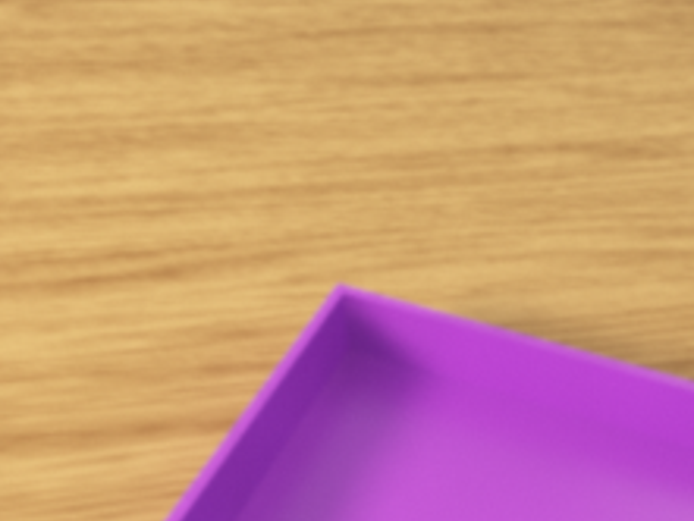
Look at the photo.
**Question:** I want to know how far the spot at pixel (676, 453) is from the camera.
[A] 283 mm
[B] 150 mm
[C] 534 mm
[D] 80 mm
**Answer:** [A]

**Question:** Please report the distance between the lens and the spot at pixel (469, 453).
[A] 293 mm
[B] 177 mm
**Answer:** [A]

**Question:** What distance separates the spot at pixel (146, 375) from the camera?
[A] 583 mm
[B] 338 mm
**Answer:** [B]

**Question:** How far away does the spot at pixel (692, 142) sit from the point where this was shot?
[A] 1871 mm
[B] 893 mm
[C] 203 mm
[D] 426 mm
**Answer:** [D]

